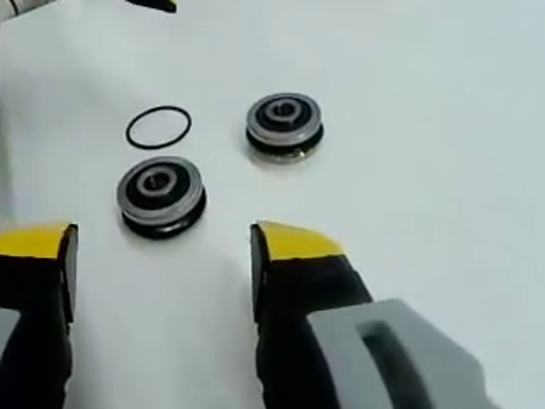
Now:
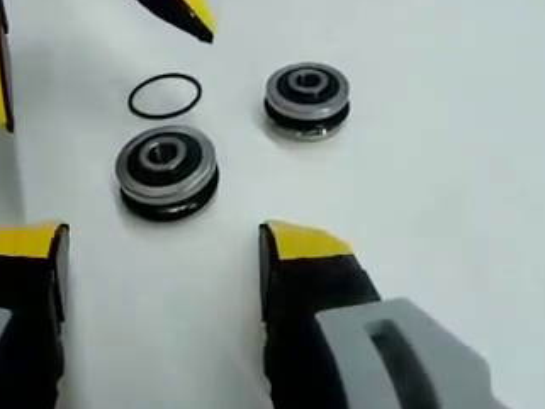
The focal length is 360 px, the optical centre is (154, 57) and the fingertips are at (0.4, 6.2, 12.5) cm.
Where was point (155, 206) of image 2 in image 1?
[151, 226]
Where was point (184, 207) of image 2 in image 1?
[177, 225]
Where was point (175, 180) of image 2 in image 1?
[168, 204]
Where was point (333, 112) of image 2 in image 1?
[308, 137]
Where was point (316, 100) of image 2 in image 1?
[292, 128]
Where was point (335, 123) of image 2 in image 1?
[311, 146]
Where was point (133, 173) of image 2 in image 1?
[131, 199]
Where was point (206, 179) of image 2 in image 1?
[195, 201]
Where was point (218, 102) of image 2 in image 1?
[205, 131]
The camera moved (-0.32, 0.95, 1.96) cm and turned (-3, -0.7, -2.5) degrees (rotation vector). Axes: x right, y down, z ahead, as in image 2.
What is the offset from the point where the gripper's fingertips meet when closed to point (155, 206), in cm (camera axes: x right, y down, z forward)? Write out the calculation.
Match in image 1: (151, 226)
Lens distortion: too large to triangulate
Depth by eye: about 13.1 cm
Right of the camera: about 0.1 cm
Down from the camera: about 5.7 cm
From the fingertips = (right, down, depth) - fingertips = (0.1, 5.7, 13.1) - (0.4, 6.2, 12.5) = (-0.3, -0.5, 0.6) cm
If I closed now, would that point be between the fingertips? maybe
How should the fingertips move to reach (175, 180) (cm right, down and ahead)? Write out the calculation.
Match in image 1: (168, 204)
Lens distortion: small
With the camera's turn undone = (168, 204) rotated by (3, 0.7, 2.5) degrees = (166, 183)
Disparity in x = 166 - 175 = -9 px, too small to triangulate
Depth by eye: about 13.3 cm
Right of the camera: about 0.8 cm
Down from the camera: about 4.7 cm
From the fingertips = (right, down, depth) - fingertips = (0.8, 4.7, 13.3) - (0.4, 6.2, 12.5) = (0.4, -1.5, 0.8) cm
If I closed now, would that point be between the fingertips? maybe
